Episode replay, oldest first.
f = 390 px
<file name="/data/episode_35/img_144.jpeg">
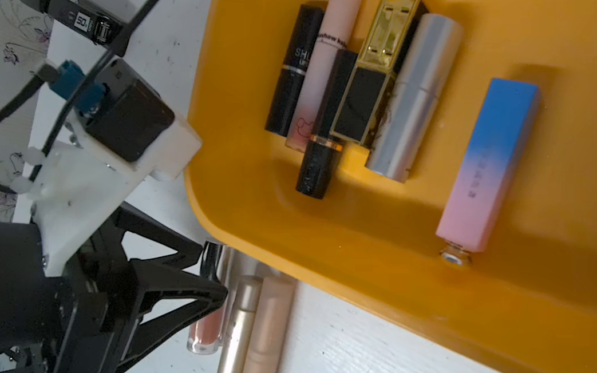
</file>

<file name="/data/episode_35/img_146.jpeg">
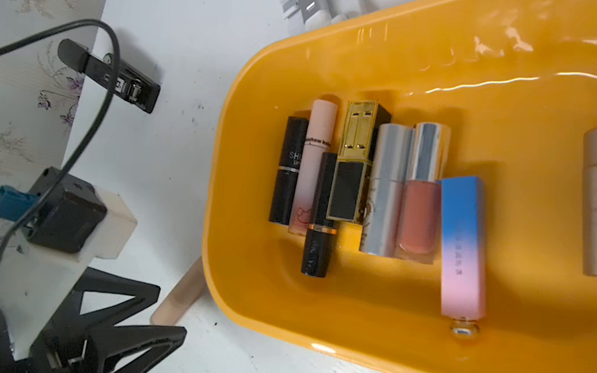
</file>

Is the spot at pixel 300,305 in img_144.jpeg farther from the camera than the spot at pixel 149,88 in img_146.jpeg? no
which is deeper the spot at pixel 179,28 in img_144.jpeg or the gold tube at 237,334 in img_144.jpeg the spot at pixel 179,28 in img_144.jpeg
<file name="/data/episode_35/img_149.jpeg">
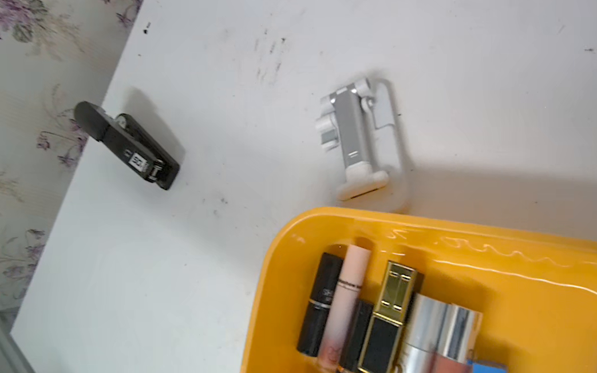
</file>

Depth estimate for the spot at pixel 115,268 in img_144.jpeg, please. 186 mm
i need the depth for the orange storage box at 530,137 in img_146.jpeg 202 mm
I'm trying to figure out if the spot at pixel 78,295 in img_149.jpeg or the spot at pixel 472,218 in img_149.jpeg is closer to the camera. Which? the spot at pixel 472,218 in img_149.jpeg
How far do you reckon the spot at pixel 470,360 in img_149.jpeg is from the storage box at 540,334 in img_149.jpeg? 46 mm
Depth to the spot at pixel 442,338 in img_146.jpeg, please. 201 mm
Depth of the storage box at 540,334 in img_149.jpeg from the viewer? 227 mm
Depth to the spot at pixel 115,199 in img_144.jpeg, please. 177 mm
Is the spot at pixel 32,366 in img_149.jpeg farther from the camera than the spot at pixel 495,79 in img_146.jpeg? yes
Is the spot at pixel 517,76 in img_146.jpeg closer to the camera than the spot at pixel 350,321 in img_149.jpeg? yes
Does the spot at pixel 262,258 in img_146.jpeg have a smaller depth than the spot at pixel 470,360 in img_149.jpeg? no
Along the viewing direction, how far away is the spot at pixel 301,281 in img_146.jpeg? 267 mm
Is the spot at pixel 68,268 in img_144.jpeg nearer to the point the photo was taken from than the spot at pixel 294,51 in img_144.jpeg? yes
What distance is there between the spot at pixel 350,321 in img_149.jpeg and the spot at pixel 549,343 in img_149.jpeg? 128 mm
